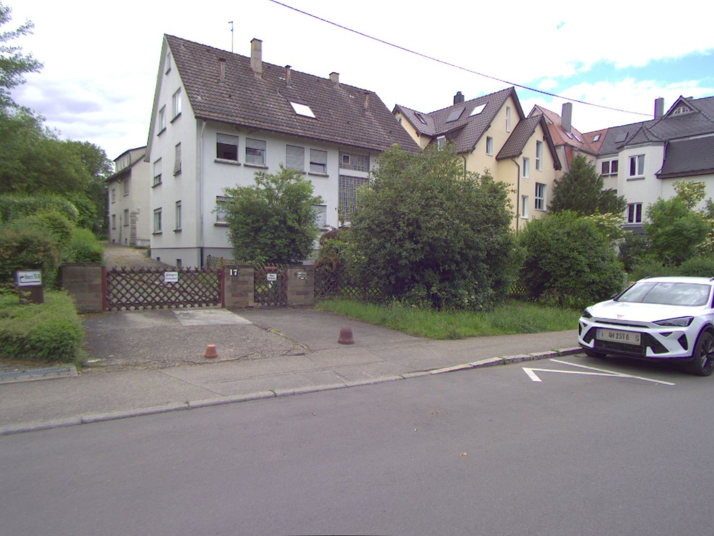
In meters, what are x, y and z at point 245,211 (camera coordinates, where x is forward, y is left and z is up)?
(16.71, 4.30, 2.10)

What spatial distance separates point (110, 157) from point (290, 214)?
42776 mm

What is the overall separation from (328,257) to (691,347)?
9879mm

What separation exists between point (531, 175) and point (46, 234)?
1297 inches

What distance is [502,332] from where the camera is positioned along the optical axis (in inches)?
297

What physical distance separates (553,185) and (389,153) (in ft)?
85.0

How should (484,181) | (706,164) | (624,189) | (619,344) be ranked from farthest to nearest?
(624,189)
(706,164)
(484,181)
(619,344)

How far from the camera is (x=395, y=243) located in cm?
1183

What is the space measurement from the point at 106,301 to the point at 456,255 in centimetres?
883

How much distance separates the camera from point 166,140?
947 inches

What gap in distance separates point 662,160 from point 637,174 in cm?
200

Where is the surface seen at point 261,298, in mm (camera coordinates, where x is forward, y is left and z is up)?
(8526, 1869, -575)

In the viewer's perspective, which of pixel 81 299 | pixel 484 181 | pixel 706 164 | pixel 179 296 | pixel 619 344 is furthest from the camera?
pixel 706 164

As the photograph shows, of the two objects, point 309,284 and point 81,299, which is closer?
point 81,299

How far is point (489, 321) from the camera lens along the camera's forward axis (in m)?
8.07

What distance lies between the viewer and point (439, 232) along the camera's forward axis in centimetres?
1196

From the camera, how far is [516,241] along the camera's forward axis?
45.2ft

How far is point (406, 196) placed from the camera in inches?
447

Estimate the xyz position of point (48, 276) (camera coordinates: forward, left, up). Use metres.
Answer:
(5.92, 4.26, -0.11)

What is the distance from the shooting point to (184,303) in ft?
23.8

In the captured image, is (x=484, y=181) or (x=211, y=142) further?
(x=211, y=142)

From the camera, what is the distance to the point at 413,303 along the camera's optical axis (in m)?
9.25

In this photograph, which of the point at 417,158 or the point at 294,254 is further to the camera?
the point at 294,254
